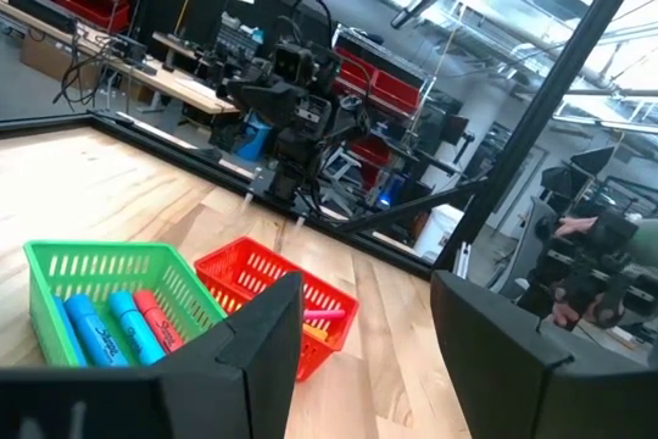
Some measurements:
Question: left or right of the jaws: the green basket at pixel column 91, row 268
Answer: left

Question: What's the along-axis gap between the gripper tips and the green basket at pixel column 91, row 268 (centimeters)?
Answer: 18.5cm

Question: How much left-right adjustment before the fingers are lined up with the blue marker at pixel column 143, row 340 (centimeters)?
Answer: left: 15.5cm

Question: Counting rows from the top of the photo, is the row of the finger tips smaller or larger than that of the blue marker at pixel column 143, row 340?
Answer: smaller

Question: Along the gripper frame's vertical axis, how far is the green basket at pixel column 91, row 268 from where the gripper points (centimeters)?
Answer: down: 8.6cm

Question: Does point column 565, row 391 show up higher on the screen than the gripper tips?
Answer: no

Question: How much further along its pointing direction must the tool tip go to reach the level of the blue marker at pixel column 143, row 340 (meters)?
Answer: 0.150m

